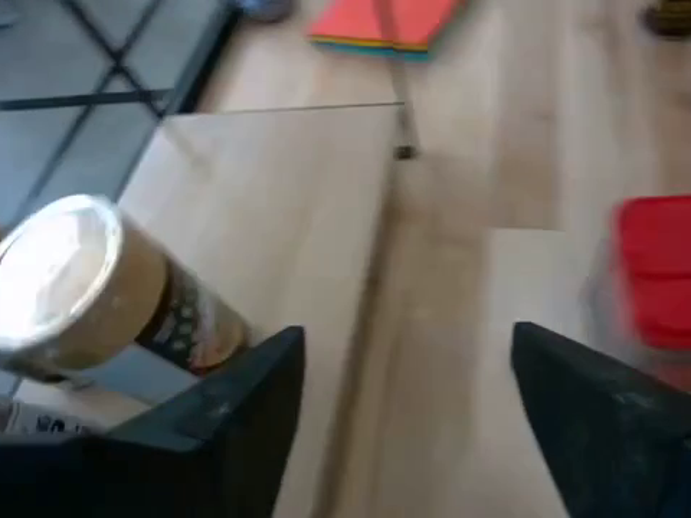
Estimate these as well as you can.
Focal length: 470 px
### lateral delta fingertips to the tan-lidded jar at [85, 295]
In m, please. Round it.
0.10 metres left

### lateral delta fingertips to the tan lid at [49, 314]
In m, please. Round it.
0.11 metres left

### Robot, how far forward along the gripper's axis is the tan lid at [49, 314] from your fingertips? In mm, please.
about 36 millimetres

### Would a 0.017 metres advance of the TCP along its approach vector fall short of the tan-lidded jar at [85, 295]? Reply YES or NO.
YES

